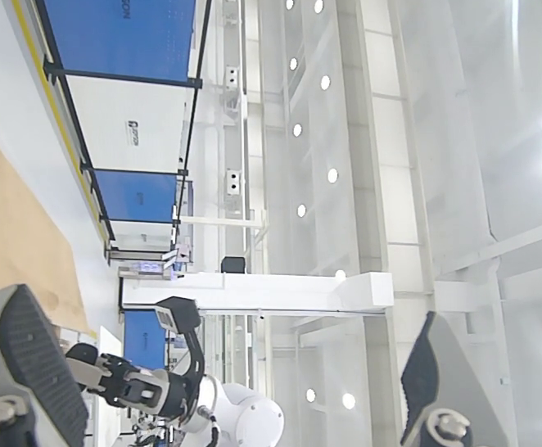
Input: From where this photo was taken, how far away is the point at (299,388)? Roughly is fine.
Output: 6.4 metres.
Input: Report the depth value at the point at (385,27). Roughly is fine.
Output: 6.0 metres.
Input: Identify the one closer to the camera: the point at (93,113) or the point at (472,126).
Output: The point at (93,113).
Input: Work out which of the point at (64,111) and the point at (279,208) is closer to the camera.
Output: The point at (64,111).
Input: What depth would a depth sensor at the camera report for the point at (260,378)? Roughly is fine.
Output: 6.5 metres.
